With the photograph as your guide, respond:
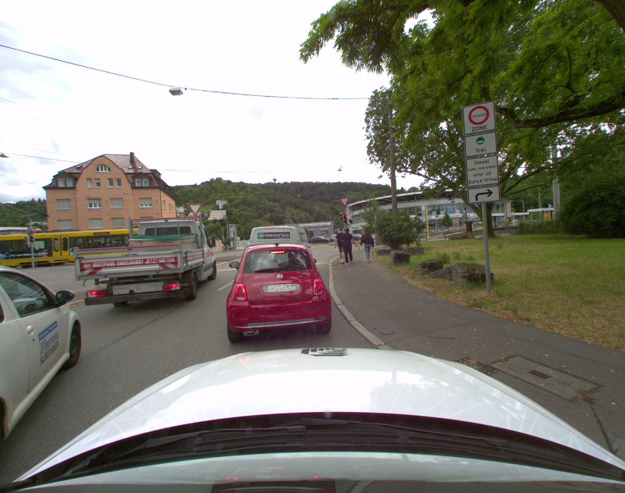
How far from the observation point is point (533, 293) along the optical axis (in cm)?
538

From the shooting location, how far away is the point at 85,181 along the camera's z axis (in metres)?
45.0

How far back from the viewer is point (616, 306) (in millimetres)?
4282

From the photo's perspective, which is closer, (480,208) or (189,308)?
(189,308)

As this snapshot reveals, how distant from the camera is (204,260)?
9.00 meters

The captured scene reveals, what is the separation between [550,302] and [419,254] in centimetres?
915

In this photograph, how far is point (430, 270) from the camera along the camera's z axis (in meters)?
8.62

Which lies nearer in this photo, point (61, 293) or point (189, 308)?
point (61, 293)

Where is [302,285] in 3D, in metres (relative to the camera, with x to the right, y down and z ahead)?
(-0.14, 0.58, 4.29)

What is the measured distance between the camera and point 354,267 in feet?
39.1

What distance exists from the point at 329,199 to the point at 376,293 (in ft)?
114

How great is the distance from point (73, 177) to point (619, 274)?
195ft

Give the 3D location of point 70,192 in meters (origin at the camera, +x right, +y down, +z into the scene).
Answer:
(-37.44, -8.20, 44.59)

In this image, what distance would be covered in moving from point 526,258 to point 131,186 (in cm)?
5339

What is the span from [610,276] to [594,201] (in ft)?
60.4

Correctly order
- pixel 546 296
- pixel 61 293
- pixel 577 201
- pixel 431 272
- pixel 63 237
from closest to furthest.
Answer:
pixel 61 293 < pixel 546 296 < pixel 431 272 < pixel 577 201 < pixel 63 237

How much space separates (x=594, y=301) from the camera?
4.62 metres

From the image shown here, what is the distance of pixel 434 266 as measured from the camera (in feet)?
28.0

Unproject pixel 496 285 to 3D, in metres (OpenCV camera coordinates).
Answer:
(4.16, 0.88, 6.26)

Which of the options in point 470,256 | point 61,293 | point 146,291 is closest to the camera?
point 61,293

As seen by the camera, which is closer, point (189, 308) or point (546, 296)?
point (546, 296)

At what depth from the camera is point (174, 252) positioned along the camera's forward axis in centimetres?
833

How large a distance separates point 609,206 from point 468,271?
775 inches
